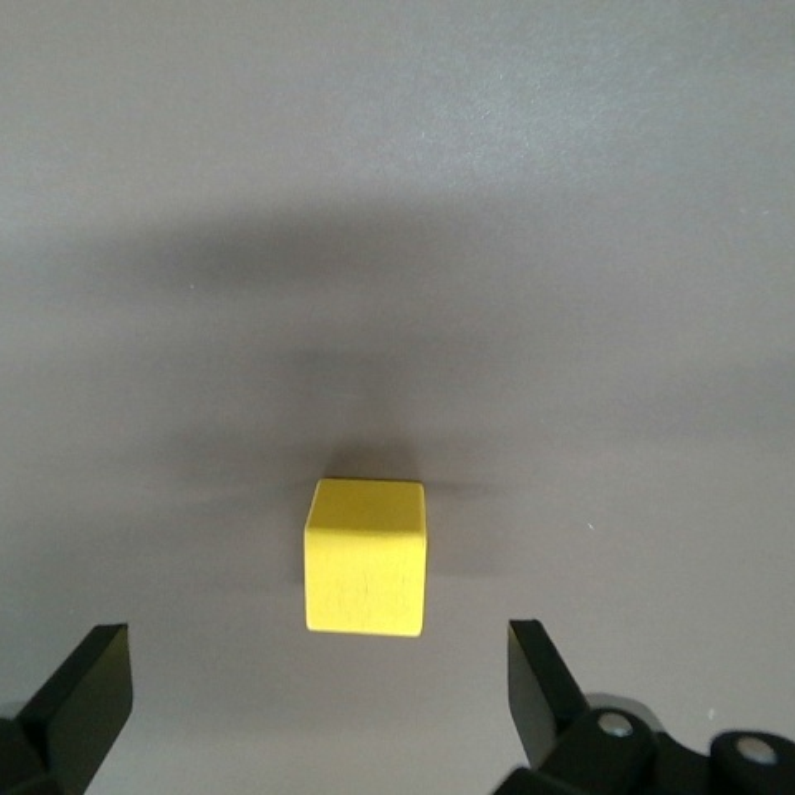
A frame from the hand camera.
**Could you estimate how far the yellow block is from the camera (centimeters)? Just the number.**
25.6

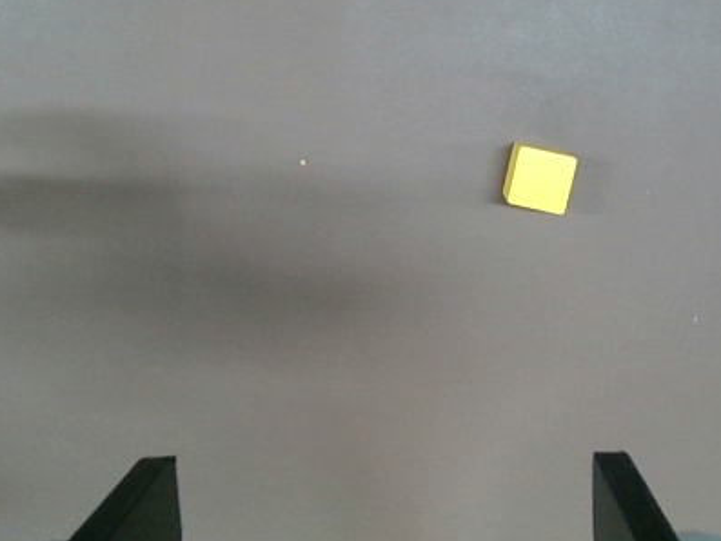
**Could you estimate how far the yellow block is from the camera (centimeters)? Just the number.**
58.9

